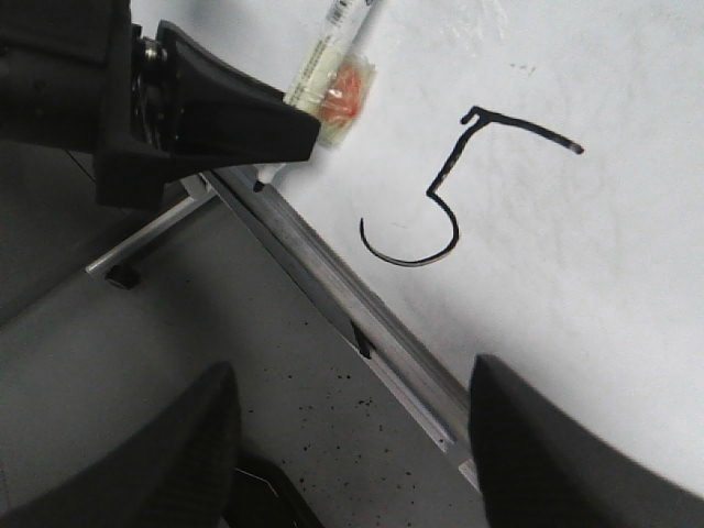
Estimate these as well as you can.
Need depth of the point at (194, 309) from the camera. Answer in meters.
It's about 1.298m away.

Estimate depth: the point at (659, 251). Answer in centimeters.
About 19.0cm from the camera.

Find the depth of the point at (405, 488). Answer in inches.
I'd estimate 40.1in.

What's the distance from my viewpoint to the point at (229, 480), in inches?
Roughly 4.1in from the viewpoint.

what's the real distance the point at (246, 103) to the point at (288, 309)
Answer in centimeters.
~103.3cm

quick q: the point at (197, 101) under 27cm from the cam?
yes

